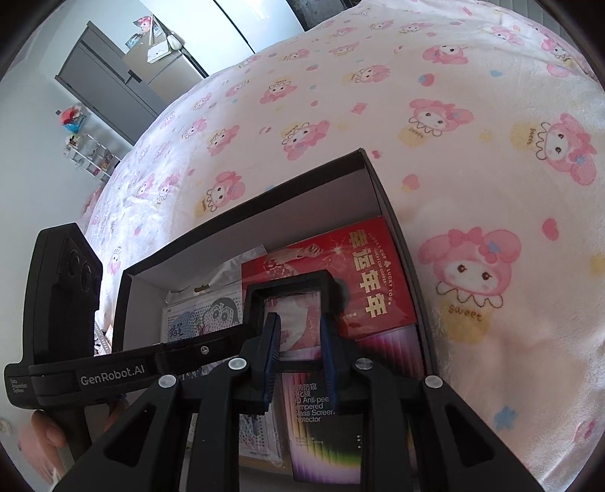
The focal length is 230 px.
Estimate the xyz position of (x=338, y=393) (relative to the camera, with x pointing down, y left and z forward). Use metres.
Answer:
(0.045, -0.013, 0.068)

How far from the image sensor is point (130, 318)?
221 mm

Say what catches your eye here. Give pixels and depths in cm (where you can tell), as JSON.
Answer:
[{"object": "box", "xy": [242, 216], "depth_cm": 17.1}, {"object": "pink cartoon cover", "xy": [454, 151], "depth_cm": 18.2}, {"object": "grey cabinet", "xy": [106, 87]}, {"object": "screen protector pack", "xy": [325, 435], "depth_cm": 13.0}]

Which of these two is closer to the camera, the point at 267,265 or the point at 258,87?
the point at 267,265

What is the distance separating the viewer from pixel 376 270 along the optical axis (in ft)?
0.537

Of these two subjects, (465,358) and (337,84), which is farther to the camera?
(337,84)

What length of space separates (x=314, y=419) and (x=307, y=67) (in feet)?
2.049

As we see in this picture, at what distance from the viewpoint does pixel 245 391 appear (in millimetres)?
68

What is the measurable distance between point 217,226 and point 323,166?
0.094 metres

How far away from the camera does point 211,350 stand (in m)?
0.122

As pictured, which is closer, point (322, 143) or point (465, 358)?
point (465, 358)

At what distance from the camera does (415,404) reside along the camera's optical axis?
6.1cm

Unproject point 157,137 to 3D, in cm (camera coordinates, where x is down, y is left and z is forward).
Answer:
(-45.7, 53.3, 67.1)

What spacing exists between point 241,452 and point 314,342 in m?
0.128

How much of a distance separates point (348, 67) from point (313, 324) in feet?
1.579

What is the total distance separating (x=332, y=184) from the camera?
153 mm

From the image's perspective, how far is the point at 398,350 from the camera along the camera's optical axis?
0.136m

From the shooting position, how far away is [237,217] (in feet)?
0.562
